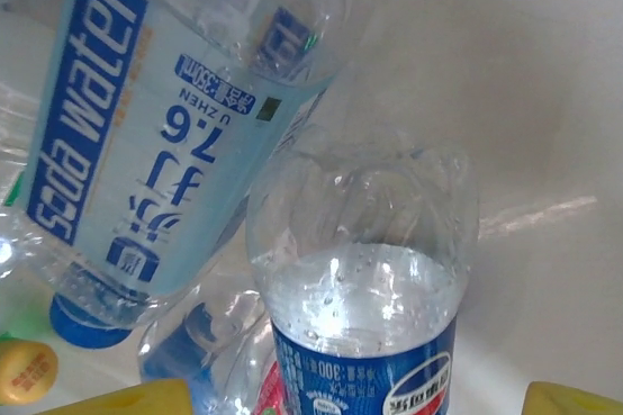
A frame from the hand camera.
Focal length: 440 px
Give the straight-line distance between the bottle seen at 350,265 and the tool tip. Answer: Around 3.2 centimeters.
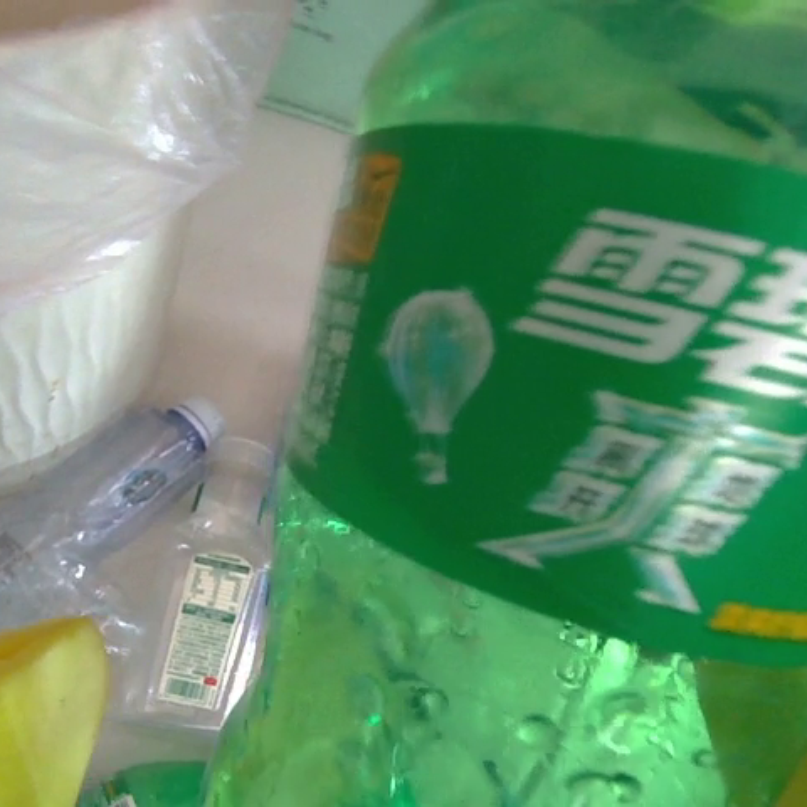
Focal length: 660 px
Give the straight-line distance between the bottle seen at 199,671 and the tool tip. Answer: Around 25.4 centimeters.
